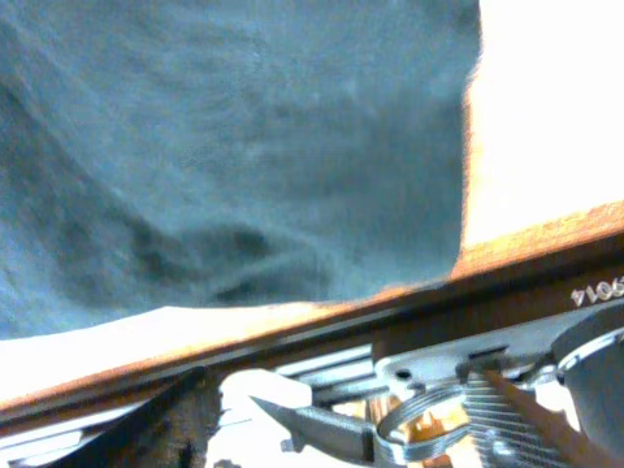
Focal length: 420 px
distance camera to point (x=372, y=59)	3.9 in.
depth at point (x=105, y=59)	3.9 in.
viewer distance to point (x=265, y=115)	4.4 in.
